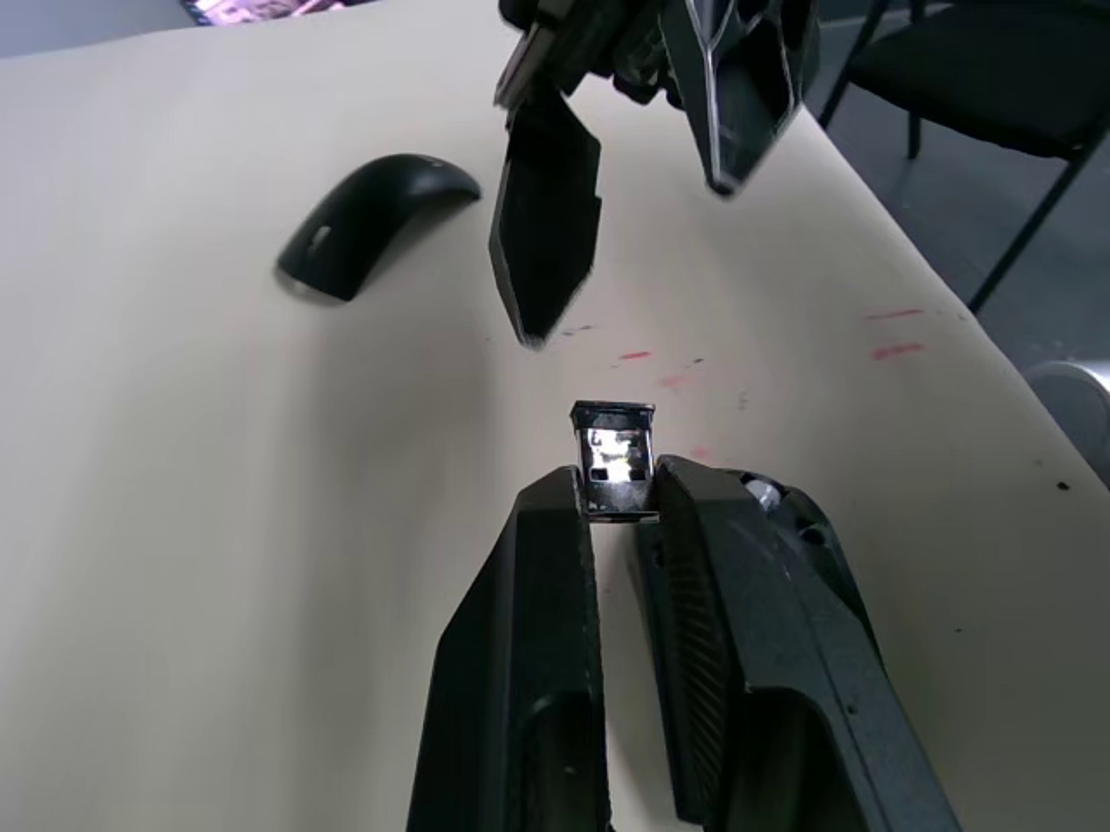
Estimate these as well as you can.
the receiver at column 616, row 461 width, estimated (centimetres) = 1.1
